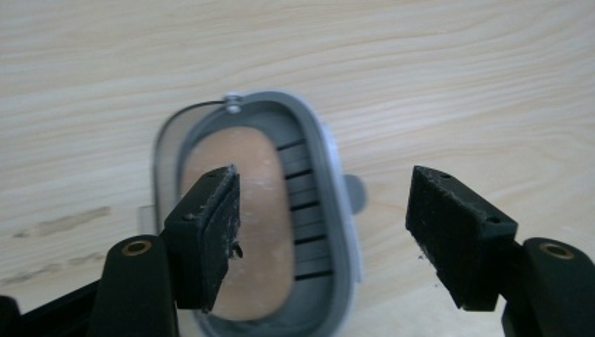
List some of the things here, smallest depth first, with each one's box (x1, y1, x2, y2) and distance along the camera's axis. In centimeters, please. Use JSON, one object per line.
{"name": "beige soap bar", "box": [181, 126, 293, 320], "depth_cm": 13.6}
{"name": "gray plastic soap dish", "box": [153, 91, 365, 337], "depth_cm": 14.5}

